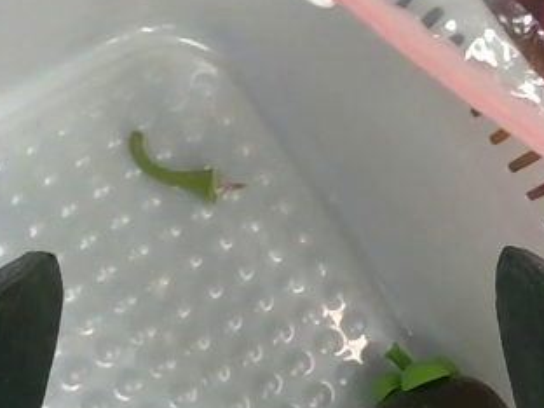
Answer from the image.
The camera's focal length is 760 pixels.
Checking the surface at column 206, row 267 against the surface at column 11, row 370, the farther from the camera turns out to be the surface at column 206, row 267.
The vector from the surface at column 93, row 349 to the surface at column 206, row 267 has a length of 66 millimetres.
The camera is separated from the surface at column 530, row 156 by 254 millimetres.
